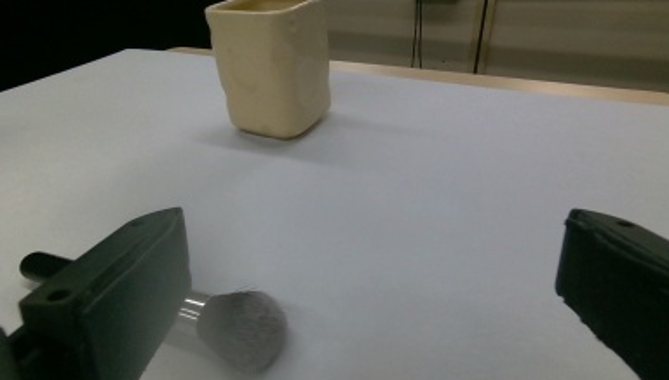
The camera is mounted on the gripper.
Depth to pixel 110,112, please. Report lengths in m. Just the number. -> 0.428
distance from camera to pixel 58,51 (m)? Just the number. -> 0.877
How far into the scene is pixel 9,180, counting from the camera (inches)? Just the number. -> 12.5
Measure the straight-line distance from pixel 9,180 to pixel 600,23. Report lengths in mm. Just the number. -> 1562
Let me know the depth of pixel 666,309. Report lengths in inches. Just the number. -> 2.4
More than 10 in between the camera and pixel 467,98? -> yes
